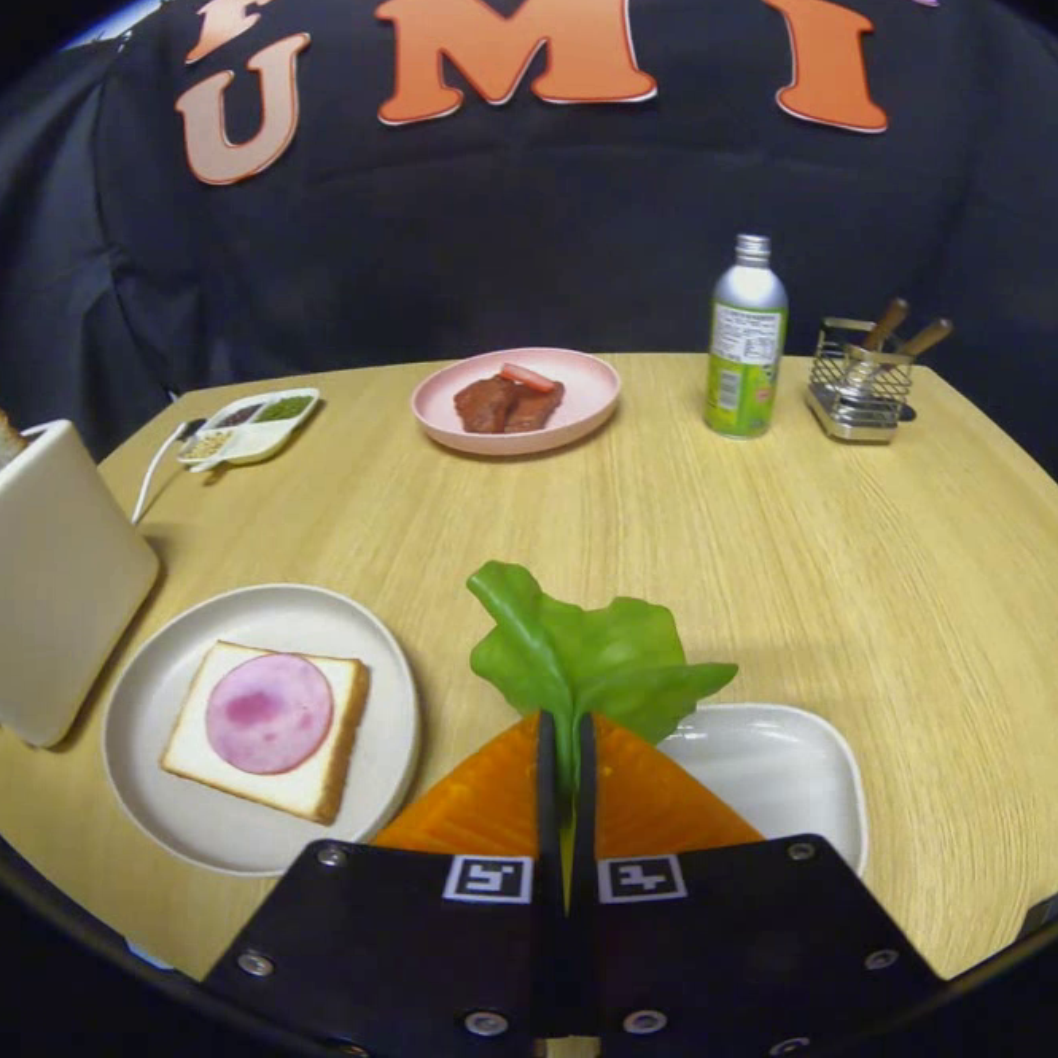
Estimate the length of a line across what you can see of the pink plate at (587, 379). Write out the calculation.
Real size: about 20.9 cm
Edge pixels: (415, 416), (620, 387)
Size in pixels = sqrt((620 - 415)^2 + (416 - 387)^2) = 207 px
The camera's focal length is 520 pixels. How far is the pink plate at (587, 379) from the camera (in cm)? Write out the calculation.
Distance from the camera = focal length * real size / size in pixels = 520 * 20.9 / 207 = 52.5 cm
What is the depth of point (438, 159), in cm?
54.3
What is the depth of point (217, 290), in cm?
72.5
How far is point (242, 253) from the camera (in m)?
0.67
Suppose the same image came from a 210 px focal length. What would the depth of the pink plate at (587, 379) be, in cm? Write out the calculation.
Distance from the camera = focal length * real size / size in pixels = 210 * 20.9 / 207 = 21.2 cm
